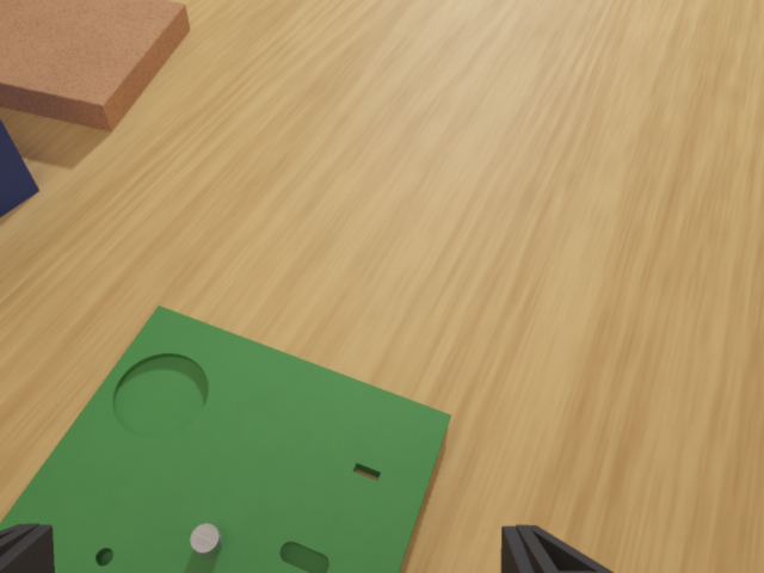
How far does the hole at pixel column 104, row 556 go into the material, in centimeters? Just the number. 0.8
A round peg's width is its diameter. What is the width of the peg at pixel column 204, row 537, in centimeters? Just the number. 1.3
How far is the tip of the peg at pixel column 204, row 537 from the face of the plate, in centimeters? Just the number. 1.4
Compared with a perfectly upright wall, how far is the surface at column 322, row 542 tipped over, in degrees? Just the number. 90
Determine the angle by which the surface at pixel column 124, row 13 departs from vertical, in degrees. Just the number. 90
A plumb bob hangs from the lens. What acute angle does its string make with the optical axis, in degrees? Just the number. 36
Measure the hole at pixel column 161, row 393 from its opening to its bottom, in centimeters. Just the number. 0.5
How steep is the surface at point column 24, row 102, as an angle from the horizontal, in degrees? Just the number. 90
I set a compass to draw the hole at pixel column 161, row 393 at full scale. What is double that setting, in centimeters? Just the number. 5.3
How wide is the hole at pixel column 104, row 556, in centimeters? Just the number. 0.8
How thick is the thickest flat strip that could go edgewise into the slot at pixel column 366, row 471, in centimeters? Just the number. 0.5
